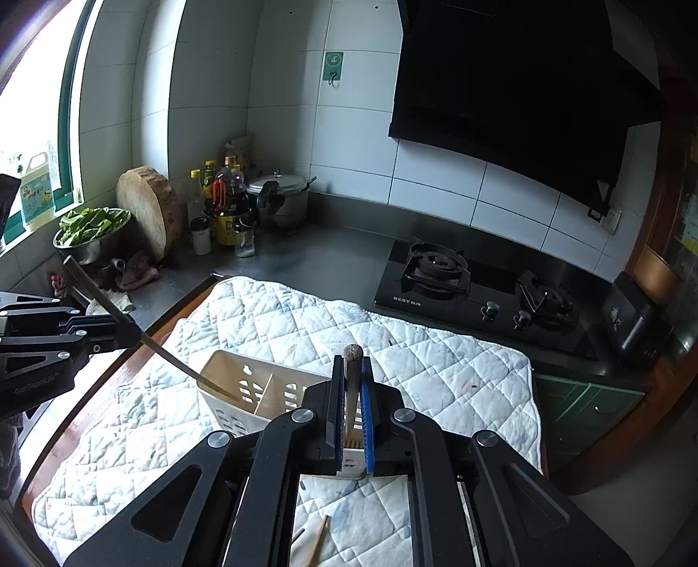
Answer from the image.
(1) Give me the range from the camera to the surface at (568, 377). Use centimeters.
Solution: Roughly 53.2 centimeters.
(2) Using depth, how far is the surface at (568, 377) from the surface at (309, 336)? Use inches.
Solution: Roughly 27.6 inches.
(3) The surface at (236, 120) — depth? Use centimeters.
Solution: Roughly 85.6 centimeters.
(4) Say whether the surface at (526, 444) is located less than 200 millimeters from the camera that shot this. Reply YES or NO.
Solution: NO.
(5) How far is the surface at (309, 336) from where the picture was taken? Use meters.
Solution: Roughly 0.501 meters.
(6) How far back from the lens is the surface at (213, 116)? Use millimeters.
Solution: Roughly 726 millimeters.
